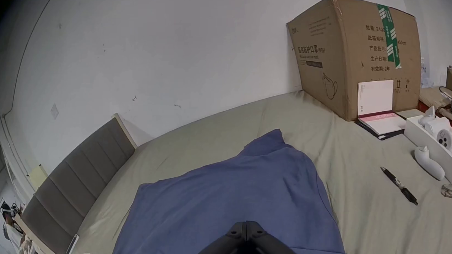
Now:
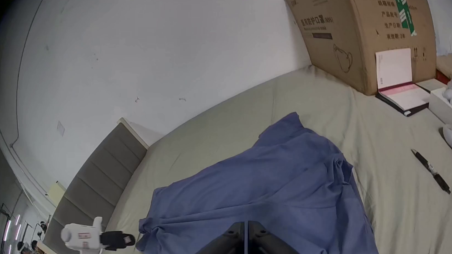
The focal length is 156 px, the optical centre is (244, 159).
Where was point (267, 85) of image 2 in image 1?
[258, 104]
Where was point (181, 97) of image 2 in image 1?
[177, 104]
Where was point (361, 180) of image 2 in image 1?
[330, 191]
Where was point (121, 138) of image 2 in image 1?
[113, 133]
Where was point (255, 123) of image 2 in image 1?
[242, 136]
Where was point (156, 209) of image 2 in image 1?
[140, 203]
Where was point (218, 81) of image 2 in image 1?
[213, 93]
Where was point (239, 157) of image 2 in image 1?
[224, 164]
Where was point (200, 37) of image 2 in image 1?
[204, 50]
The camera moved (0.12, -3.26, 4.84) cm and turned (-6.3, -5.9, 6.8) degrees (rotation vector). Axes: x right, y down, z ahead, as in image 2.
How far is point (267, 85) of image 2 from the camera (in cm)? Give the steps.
In image 1: (258, 104)
Lens distortion: too large to triangulate
Depth ≈ 88.0 cm
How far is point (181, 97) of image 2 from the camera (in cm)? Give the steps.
In image 1: (177, 104)
Lens distortion: too large to triangulate
Depth ≈ 102.9 cm
